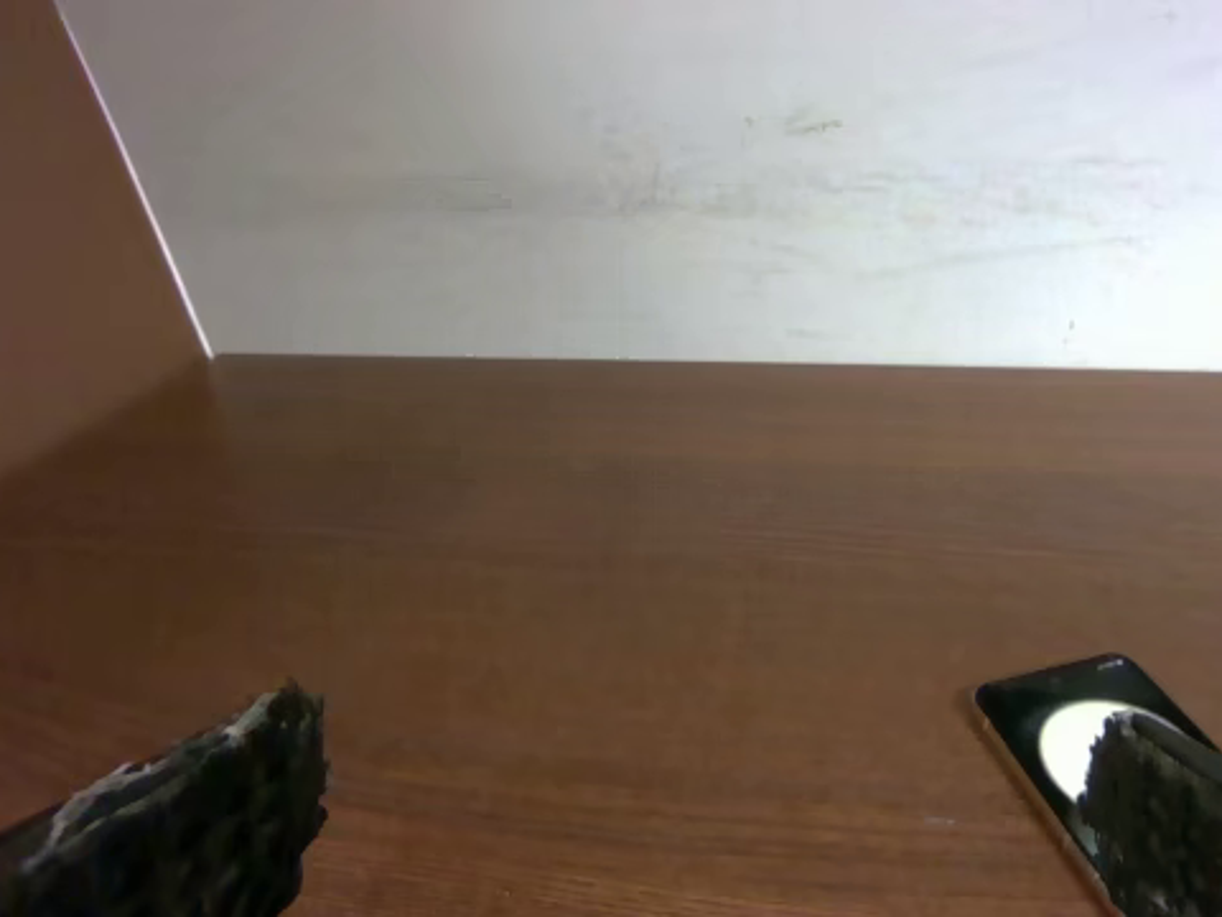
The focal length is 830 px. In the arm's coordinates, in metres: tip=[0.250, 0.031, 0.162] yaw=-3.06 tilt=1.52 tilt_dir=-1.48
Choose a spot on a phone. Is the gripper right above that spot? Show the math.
Phone: at (1045, 709)
Going straight down, the gripper lands: below the picture
Offset right in the picture ~ 0.115 m
Offset up in the picture ~ 0.167 m
Picture right, in the arm's axes = (cos(yaw), sin(yaw)) = (cos(-3.06), sin(-3.06)) = (-0.997, -0.082)
Picture up, in the arm's axes = (-sin(yaw), cos(yaw)) = (0.082, -0.997)
Move = offset right * picture right + offset up * picture up = 0.115 * (-0.997, -0.082) + 0.167 * (0.082, -0.997) = (-0.101, -0.176) m
New position = tip + move = (0.250, 0.031) + (-0.101, -0.176) = (0.149, -0.145) m
Length of the move = sqrt((-0.101)**2 + (-0.176)**2) = 0.203 m
Lined up (within 0.02 m)? 0.203 >= 0.02, so no
